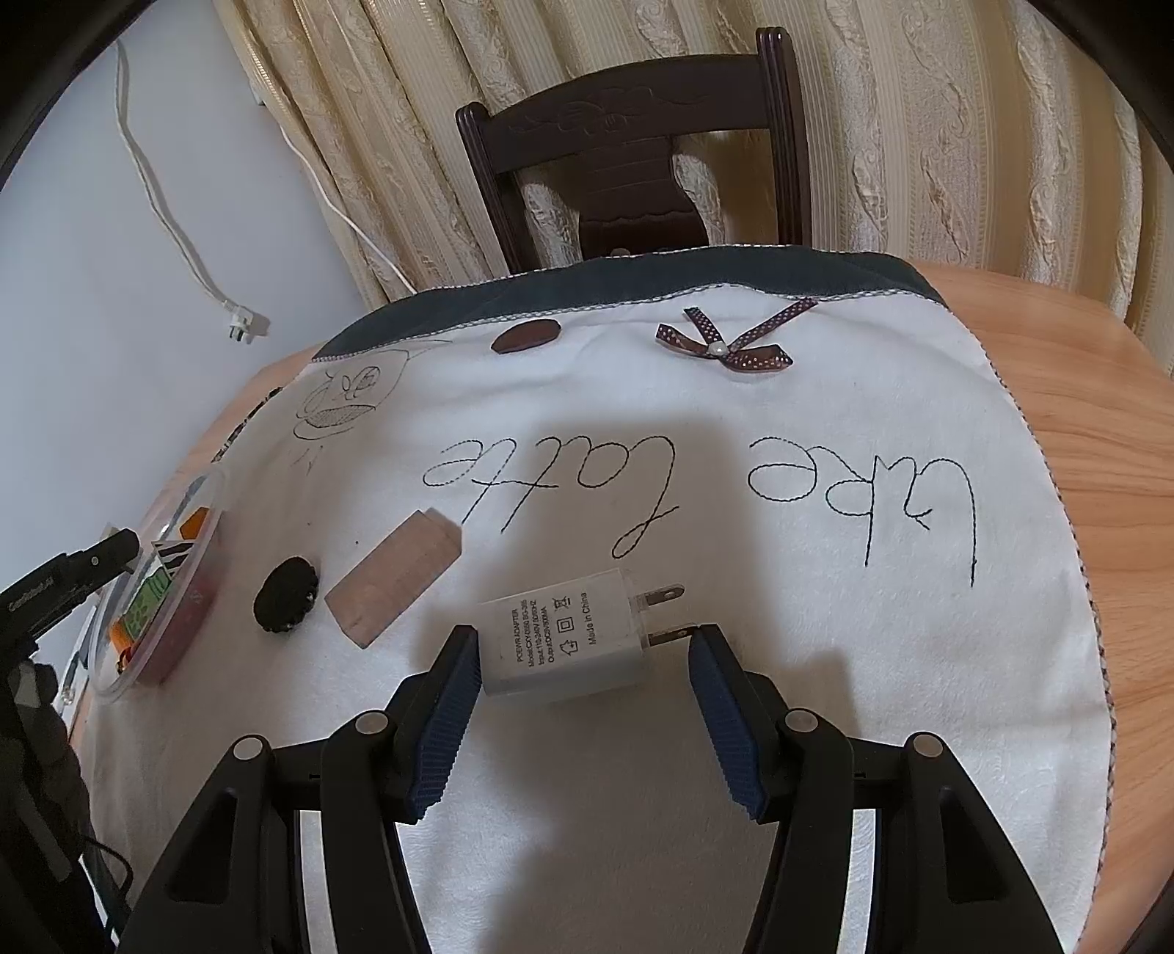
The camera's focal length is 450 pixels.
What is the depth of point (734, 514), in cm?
15.4
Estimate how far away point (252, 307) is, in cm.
55.6
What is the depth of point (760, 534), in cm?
14.5
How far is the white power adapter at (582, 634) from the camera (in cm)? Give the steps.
Physical span ≈ 3.0 cm
Opposite edges: (570, 580), (596, 691)
Span in pixels = √((596 - 570)² + (691 - 580)²) = 114 px
Depth = focal length · physical span / span in pixels = 450 · 3.0 / 114 = 11.8 cm
